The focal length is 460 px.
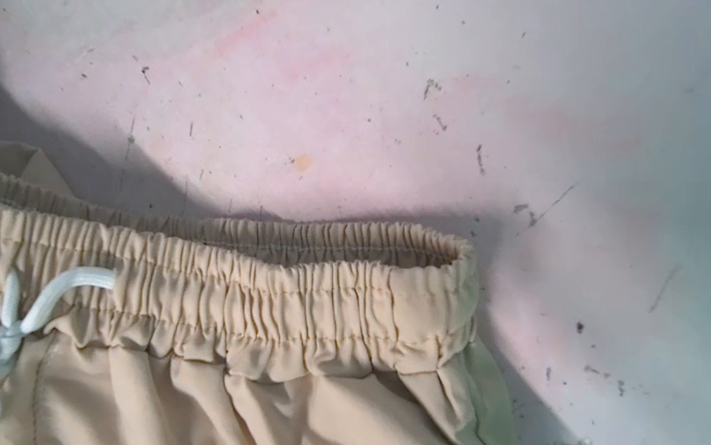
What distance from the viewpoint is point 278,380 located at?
164mm

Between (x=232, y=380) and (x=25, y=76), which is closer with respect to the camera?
(x=232, y=380)

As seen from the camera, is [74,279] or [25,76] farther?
[25,76]

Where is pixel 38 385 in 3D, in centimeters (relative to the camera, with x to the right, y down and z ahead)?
(-12.0, 5.8, 16.5)

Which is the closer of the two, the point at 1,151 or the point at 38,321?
the point at 38,321

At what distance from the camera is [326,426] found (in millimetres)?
159

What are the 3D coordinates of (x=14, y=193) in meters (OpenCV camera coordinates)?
(-0.131, -0.010, 0.172)

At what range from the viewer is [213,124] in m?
0.19

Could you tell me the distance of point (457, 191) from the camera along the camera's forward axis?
0.593ft

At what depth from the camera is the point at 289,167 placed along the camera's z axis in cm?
18.6

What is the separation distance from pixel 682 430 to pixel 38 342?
244 mm

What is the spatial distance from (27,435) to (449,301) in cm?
16.2

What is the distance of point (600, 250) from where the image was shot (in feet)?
0.58

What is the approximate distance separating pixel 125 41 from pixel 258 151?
0.07m

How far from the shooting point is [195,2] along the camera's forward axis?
0.18 m

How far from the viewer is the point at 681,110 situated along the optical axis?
0.567ft

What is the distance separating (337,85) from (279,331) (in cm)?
9.0

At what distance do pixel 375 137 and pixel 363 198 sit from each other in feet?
0.07

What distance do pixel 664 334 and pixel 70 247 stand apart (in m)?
0.22

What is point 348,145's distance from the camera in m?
0.18

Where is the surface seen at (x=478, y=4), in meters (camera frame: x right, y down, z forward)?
(0.044, -0.073, 0.177)
